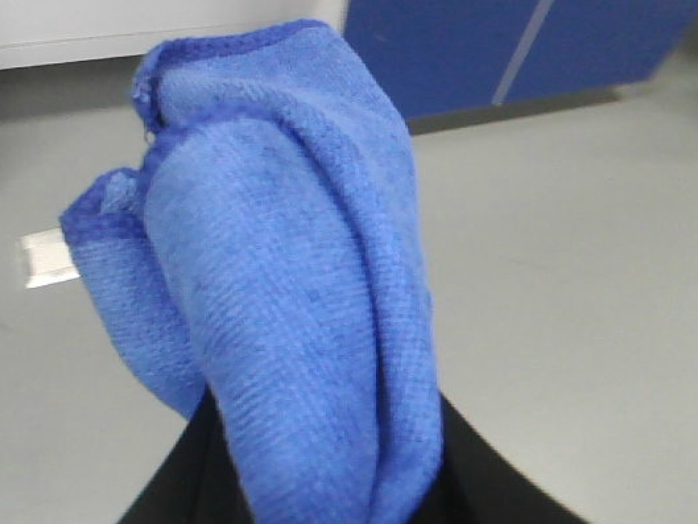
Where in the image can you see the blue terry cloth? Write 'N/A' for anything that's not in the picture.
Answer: <281, 312>
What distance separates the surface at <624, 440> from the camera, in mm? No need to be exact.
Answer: 1147 mm.
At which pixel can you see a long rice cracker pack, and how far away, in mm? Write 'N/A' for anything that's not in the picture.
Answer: N/A
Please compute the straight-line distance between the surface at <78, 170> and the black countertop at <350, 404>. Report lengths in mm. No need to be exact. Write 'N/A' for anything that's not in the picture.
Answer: N/A
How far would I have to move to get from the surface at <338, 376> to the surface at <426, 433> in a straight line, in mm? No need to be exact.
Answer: 15 mm.
